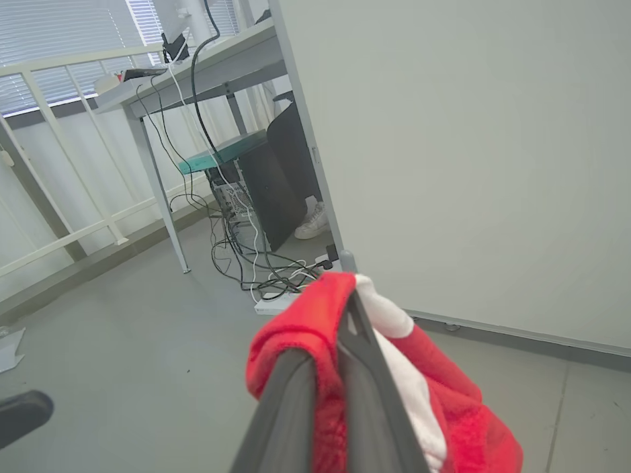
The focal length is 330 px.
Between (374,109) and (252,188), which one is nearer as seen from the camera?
(374,109)

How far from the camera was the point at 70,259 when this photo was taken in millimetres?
2084

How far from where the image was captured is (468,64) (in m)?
0.492

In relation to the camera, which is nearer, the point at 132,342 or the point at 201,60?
the point at 201,60

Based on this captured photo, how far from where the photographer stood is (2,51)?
1758mm

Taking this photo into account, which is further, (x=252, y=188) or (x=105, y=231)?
(x=105, y=231)

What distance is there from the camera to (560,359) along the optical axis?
67.8 centimetres

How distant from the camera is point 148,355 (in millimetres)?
1091

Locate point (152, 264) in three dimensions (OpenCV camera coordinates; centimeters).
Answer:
(-90.7, 15.9, 187.3)

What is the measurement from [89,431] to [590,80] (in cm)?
126.8

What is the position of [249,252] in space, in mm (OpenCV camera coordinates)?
(-303, 77, 1544)

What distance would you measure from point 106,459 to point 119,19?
249.3 centimetres

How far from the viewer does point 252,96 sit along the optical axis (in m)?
2.008

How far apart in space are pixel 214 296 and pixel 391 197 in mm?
910

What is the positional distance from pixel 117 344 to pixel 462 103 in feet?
4.352

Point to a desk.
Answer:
[200,71]

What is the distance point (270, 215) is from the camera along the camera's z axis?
61.54 inches

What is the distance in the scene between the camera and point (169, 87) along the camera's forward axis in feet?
3.573

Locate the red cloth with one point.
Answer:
(468, 413)
